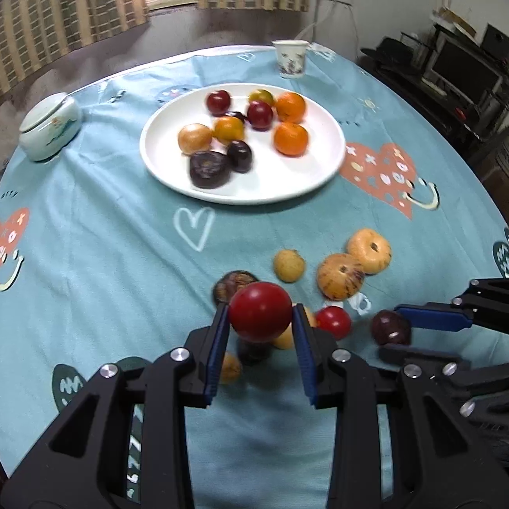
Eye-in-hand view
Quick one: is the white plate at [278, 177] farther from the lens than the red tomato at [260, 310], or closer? farther
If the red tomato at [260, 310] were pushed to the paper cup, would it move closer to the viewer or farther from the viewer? farther
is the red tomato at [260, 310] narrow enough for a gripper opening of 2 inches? yes
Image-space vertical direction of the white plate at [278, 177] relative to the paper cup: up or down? down
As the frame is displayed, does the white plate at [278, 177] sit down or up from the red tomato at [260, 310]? up
